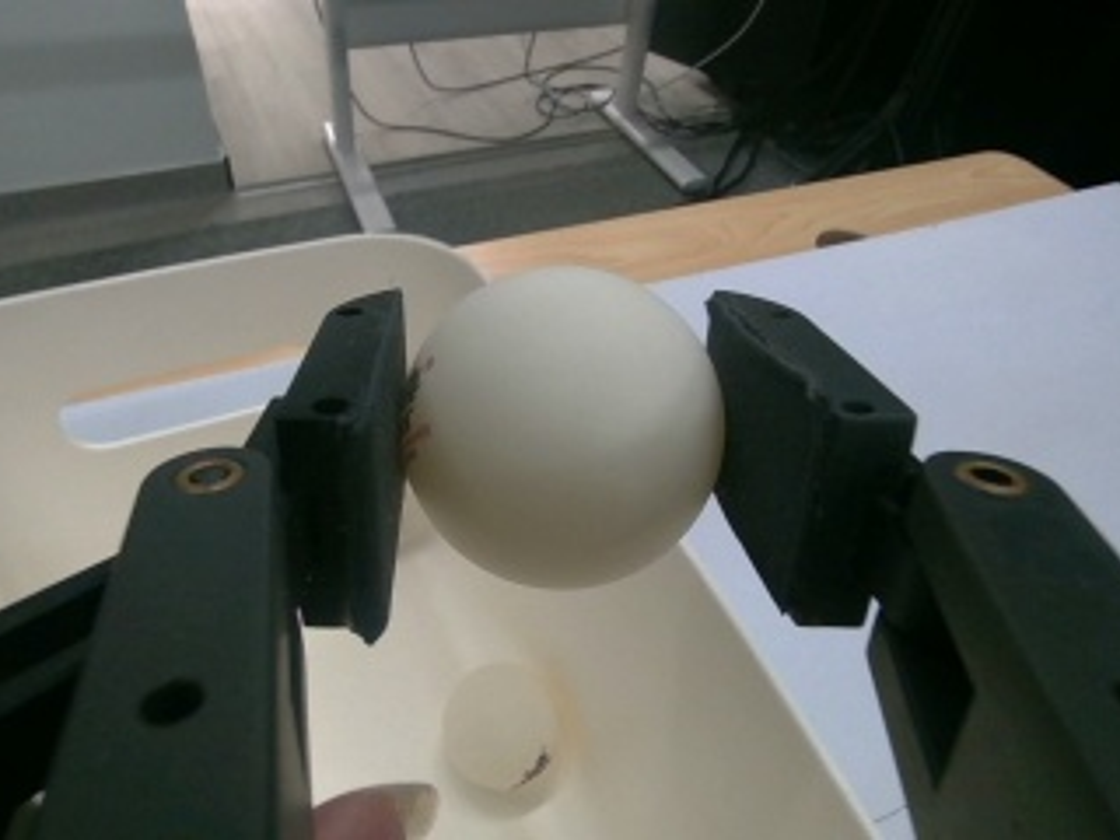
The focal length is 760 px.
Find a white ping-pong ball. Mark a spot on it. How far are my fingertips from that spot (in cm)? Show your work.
Where the fingertips would meet: at (540, 387), depth ≈ 10.8 cm
White ping-pong ball: at (565, 407), depth ≈ 9.9 cm
Ahead = object depth - fingertip depth = 9.9 - 10.8 = -0.9 cm
Right of the fingertips ≈ 0.3 cm
Down from the fingertips ≈ 0.3 cm
Straight-line distance = √(ahead² + right² + down²) = √((-0.9)² + 0.3² + 0.3²) = 1.0 cm
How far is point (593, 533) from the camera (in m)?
0.100
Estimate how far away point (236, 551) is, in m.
0.066
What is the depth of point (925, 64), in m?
1.466
